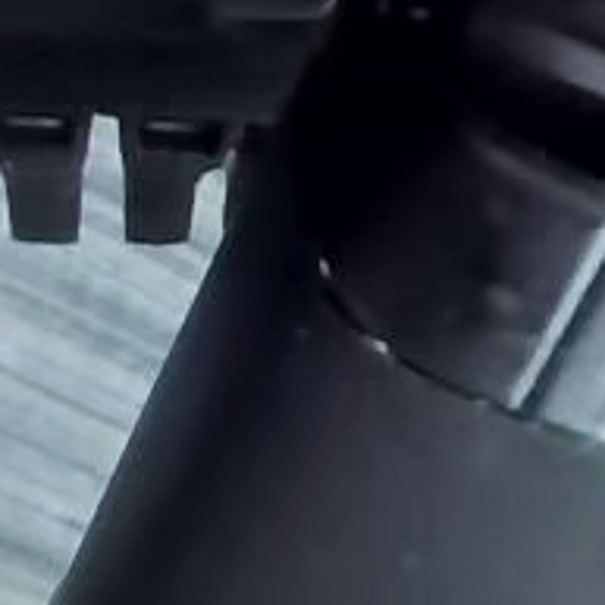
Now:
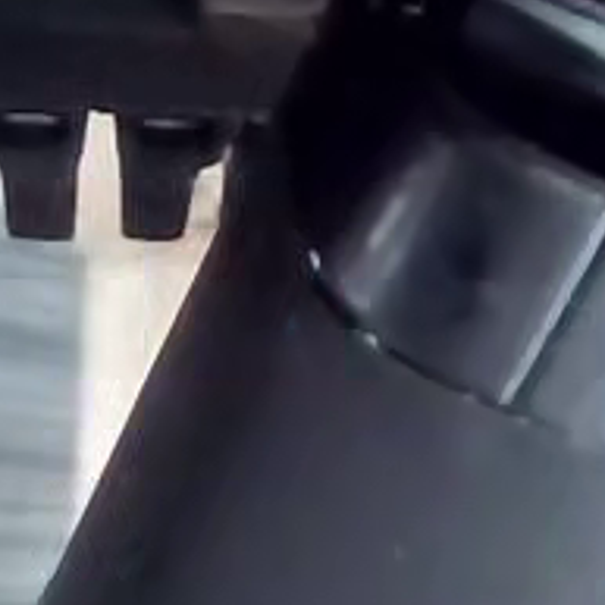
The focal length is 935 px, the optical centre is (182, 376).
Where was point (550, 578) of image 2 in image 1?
on the gripper
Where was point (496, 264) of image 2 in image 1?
on the gripper
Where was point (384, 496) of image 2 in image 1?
on the gripper
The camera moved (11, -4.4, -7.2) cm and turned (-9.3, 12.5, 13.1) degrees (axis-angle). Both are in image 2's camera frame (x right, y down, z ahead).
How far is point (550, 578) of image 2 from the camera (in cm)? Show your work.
In image 1: it moves with the camera, so can't triangulate
Estimated depth ≈ 5.5 cm
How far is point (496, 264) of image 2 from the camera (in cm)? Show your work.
In image 1: it moves with the camera, so can't triangulate
Estimated depth ≈ 4.9 cm
